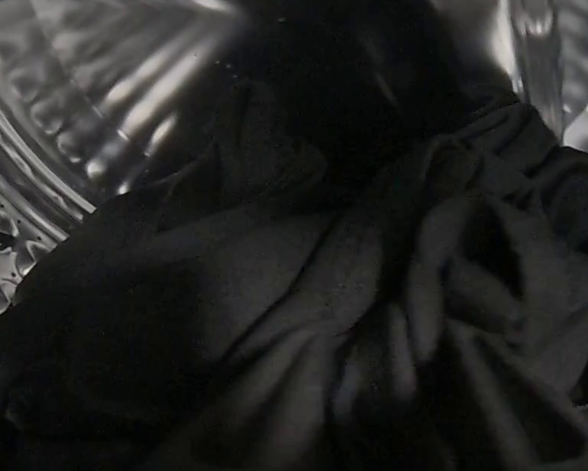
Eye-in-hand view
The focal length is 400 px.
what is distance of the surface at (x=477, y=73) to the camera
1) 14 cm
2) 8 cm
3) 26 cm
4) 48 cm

1)

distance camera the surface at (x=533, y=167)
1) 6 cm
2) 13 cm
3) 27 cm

2)

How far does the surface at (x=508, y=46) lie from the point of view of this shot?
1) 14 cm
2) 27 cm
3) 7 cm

1)

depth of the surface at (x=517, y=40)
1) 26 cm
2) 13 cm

2)

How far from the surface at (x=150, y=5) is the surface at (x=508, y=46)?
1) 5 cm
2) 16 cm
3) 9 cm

2)

